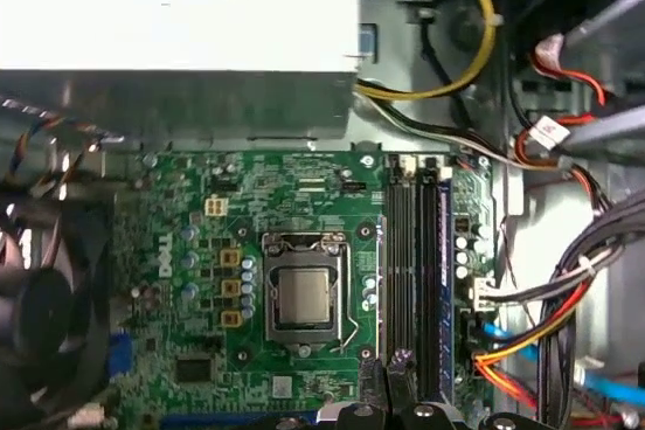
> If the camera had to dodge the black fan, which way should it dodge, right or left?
Right.
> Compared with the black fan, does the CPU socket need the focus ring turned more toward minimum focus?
No.
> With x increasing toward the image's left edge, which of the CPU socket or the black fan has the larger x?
The black fan.
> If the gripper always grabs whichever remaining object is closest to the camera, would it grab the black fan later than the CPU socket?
No.
